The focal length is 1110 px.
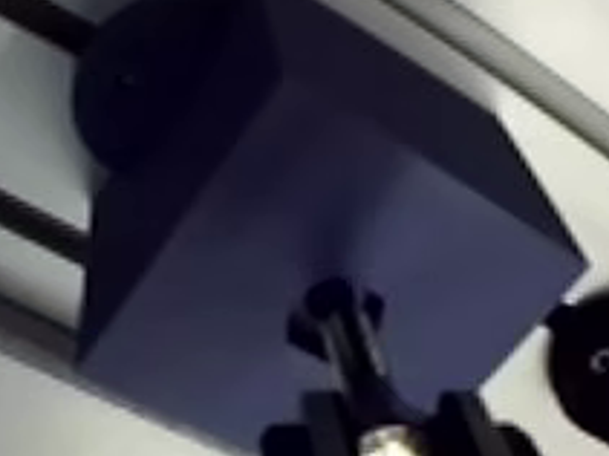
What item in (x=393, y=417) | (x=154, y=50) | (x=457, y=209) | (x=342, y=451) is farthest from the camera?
(x=154, y=50)

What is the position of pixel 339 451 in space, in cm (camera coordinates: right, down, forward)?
(0.5, 3.1, 15.4)

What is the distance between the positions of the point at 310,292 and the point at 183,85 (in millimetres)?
61

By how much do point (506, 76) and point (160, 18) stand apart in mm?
90

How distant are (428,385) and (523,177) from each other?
0.167 ft

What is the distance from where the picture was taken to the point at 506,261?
0.702 ft

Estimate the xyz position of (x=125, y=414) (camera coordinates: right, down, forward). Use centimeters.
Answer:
(-4.9, 5.1, 29.6)

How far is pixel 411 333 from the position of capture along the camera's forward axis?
219mm

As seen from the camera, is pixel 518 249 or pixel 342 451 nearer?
pixel 342 451

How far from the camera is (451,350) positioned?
22.3 cm

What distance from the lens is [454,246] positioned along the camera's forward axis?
8.31 inches

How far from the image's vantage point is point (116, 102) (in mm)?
248

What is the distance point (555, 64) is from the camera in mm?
270

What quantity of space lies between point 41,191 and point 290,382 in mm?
89

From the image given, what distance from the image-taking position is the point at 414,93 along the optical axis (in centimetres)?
23.8

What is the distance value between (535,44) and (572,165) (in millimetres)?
36

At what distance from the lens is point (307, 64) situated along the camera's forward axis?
8.06 inches

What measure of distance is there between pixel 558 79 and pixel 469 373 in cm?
9.3

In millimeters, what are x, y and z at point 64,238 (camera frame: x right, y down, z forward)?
(-63, 2, 287)

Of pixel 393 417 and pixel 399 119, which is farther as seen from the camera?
pixel 399 119

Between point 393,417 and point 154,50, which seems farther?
point 154,50

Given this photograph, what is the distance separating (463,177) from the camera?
0.683 feet

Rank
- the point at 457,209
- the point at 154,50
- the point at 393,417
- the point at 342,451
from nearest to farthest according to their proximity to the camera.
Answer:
the point at 342,451 → the point at 393,417 → the point at 457,209 → the point at 154,50
